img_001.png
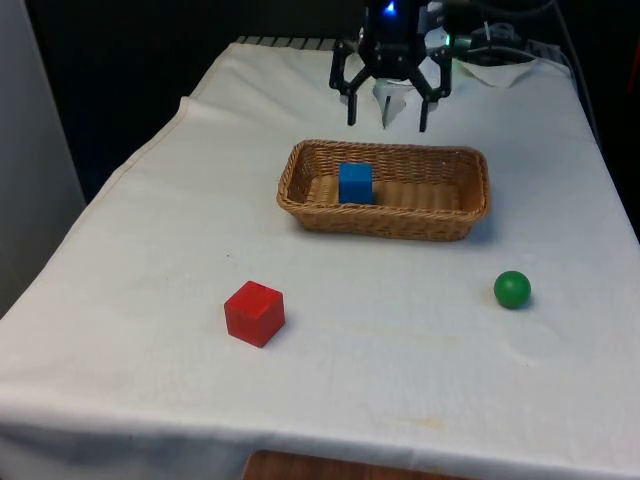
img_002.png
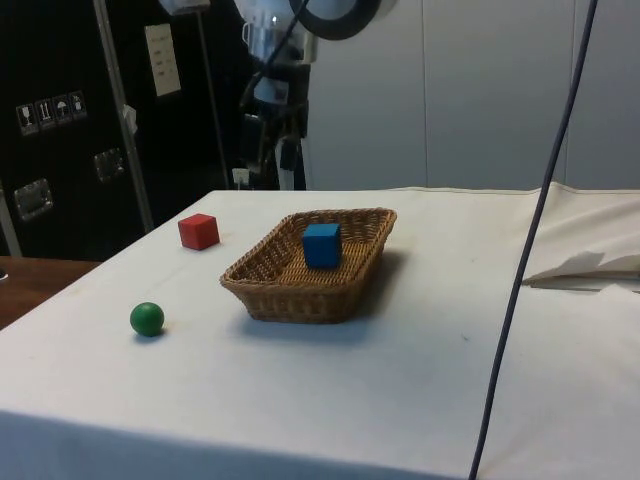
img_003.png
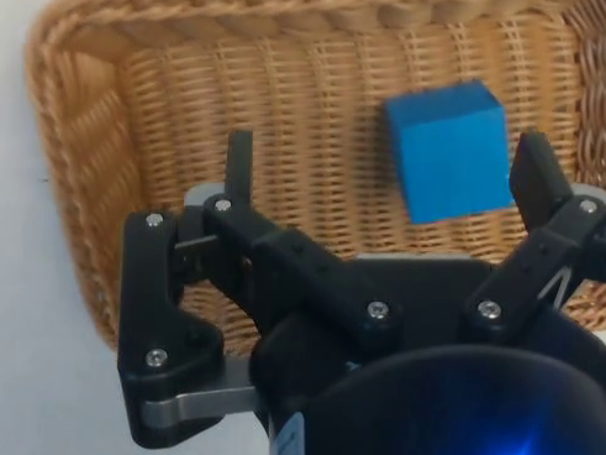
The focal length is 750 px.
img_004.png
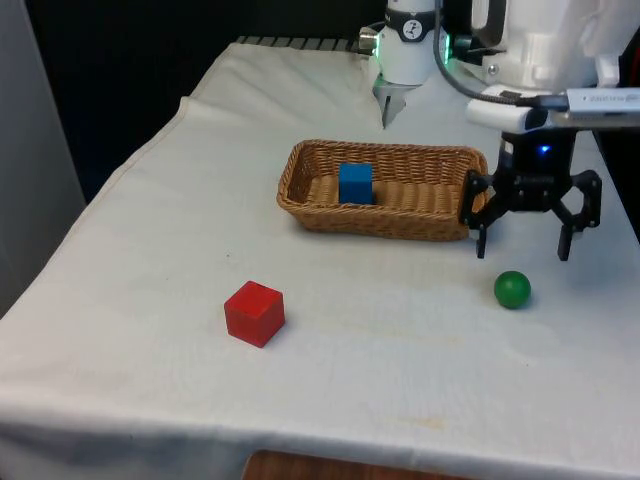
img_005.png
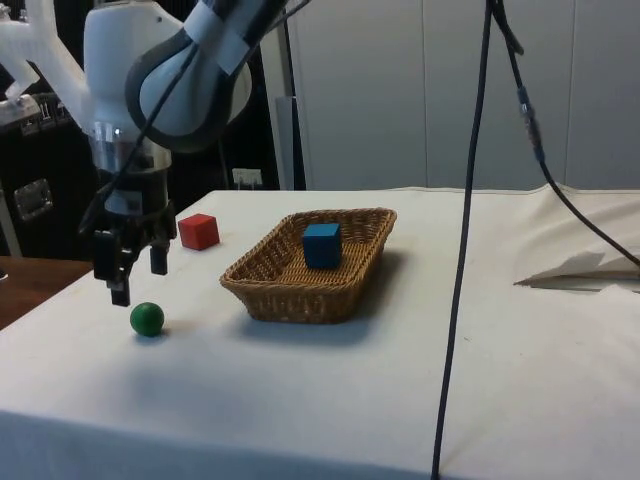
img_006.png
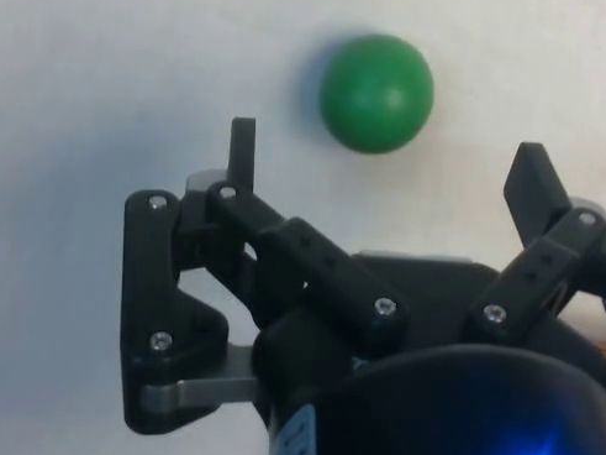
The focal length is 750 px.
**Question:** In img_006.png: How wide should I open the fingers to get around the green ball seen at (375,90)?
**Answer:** 0.042 m

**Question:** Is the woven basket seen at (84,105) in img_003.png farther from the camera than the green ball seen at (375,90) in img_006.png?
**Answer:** yep

